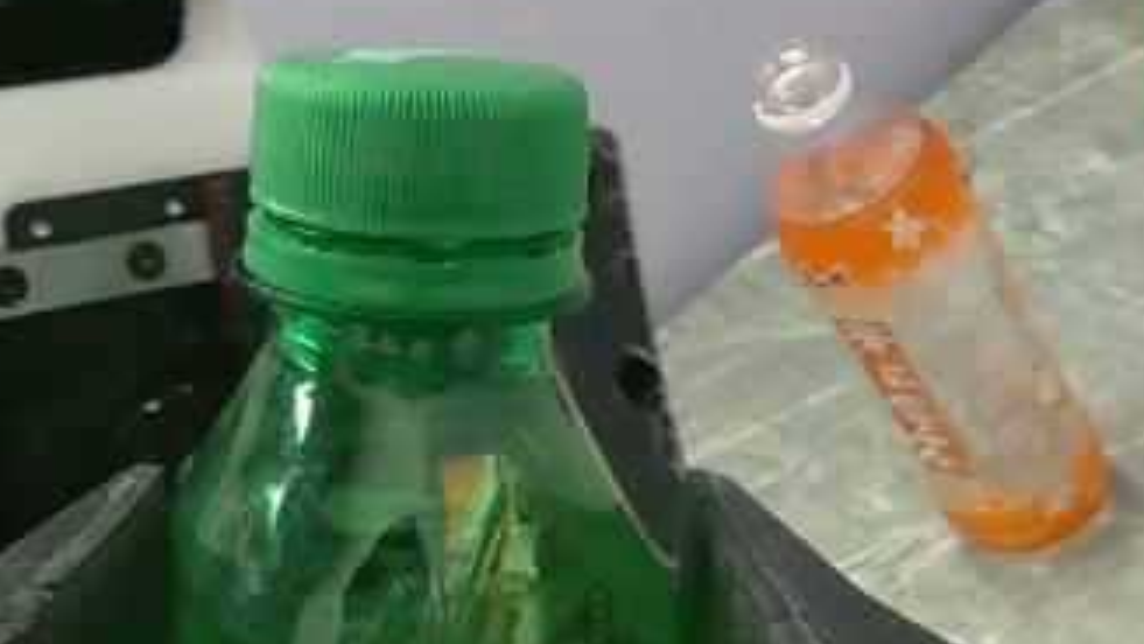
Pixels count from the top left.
**Question:** After mirroring the image left-to-right, is the white cap at <806, 82> on the left or right side?
**Answer:** left

**Question:** Would tapping the white cap at <806, 82> from the left move it closer to the middle of the image?
**Answer:** no

